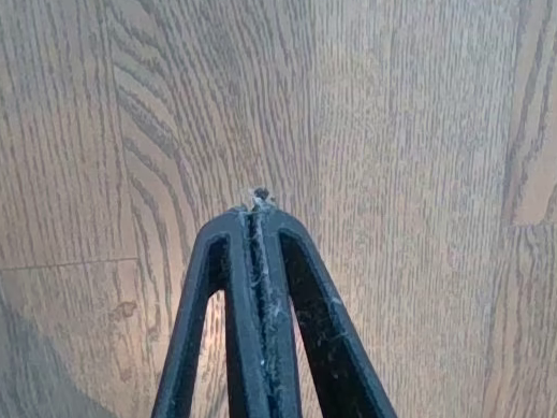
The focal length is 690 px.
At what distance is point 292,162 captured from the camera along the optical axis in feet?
1.48

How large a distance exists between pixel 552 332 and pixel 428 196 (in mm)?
142

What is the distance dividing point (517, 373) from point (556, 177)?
0.481 ft

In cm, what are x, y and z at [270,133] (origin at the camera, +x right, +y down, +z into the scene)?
(-0.7, -4.6, 44.5)

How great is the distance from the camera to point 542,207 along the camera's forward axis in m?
0.48

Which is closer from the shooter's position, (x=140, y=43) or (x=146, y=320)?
(x=140, y=43)

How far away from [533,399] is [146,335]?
290 millimetres

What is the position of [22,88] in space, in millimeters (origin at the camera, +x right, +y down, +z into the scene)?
(-160, -74, 419)

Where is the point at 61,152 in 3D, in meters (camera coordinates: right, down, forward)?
(-0.140, -0.036, 0.434)

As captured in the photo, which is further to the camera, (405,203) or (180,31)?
(405,203)

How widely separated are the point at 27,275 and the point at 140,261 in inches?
3.12

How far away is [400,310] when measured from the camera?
0.49 metres

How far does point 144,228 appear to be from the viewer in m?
0.46

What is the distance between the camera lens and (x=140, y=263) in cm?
46.4

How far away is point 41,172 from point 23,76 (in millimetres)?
61

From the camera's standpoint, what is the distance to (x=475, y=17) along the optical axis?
435mm

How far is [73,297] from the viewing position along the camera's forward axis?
0.47m

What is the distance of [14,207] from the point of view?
44.2 centimetres

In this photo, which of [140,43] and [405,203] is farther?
[405,203]

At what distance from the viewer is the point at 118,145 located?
0.44m

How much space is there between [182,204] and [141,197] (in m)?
0.03
